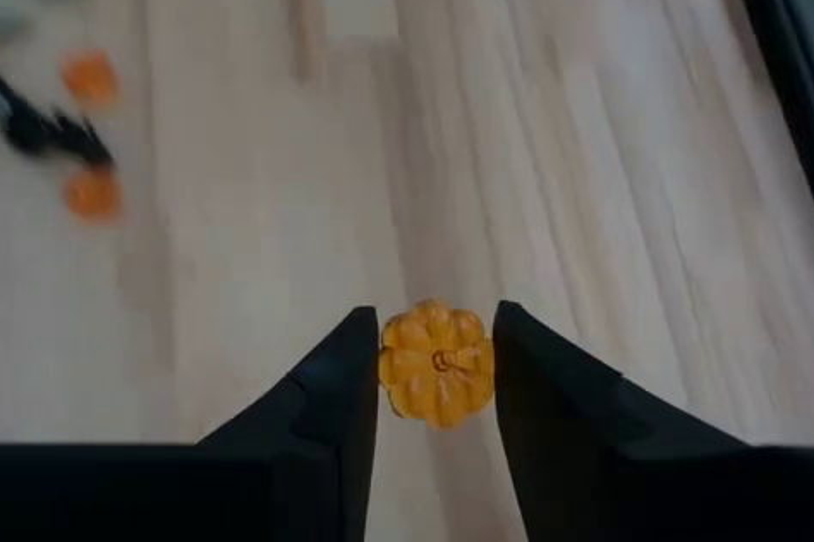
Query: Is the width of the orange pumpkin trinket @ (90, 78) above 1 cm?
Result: Yes
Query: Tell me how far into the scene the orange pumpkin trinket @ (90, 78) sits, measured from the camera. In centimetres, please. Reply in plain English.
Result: The camera is 27 cm from the orange pumpkin trinket @ (90, 78).
